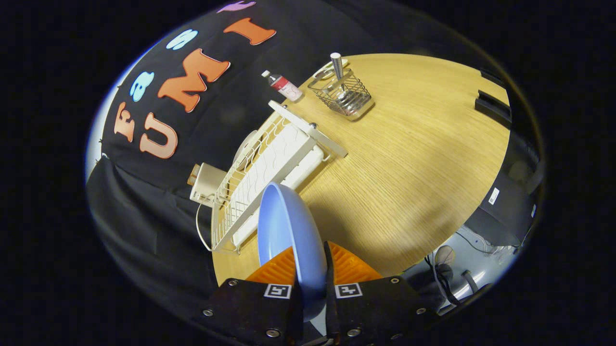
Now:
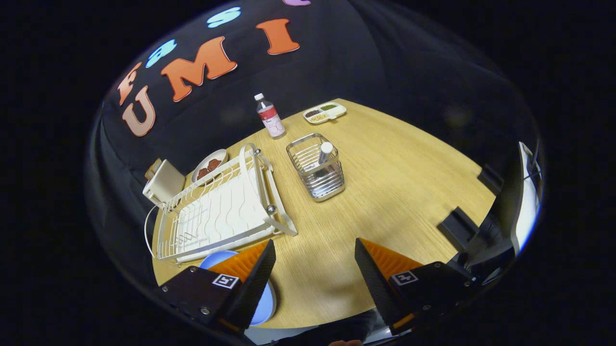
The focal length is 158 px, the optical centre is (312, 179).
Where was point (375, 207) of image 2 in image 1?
[410, 107]
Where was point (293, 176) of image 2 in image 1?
[324, 114]
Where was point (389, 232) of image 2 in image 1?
[434, 120]
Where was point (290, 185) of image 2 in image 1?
[325, 121]
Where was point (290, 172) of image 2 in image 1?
[321, 113]
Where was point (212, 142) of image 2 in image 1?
[241, 131]
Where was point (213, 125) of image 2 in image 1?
[235, 117]
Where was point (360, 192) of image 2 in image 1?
[390, 101]
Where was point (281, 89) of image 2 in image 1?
[282, 66]
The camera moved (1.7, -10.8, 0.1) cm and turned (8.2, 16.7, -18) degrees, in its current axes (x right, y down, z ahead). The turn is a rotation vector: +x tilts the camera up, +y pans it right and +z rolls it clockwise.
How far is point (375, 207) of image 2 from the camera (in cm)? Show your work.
Same point in image 1: (410, 107)
Lens distortion: too large to triangulate
Depth by eye ≈ 23.9 cm
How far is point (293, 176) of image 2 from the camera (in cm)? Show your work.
Same point in image 1: (324, 114)
Lens distortion: too large to triangulate
Depth by eye ≈ 36.2 cm
